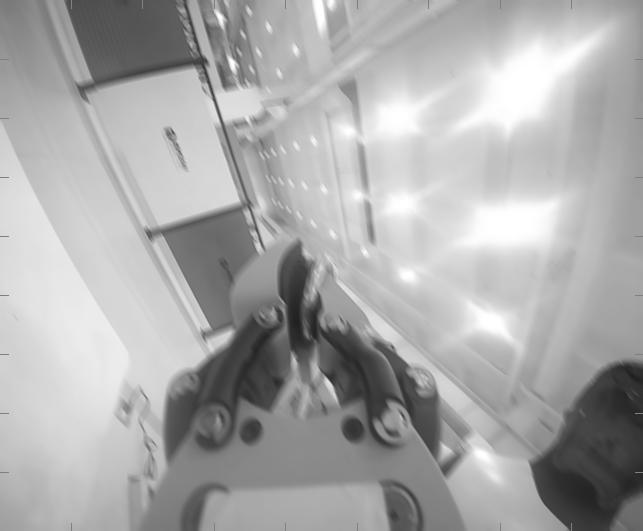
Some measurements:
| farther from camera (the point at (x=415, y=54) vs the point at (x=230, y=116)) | The point at (x=230, y=116). |
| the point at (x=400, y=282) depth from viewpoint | 7.06 m. |
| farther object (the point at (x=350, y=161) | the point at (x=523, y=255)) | The point at (x=350, y=161). |
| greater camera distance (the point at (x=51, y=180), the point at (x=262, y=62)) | The point at (x=262, y=62). |
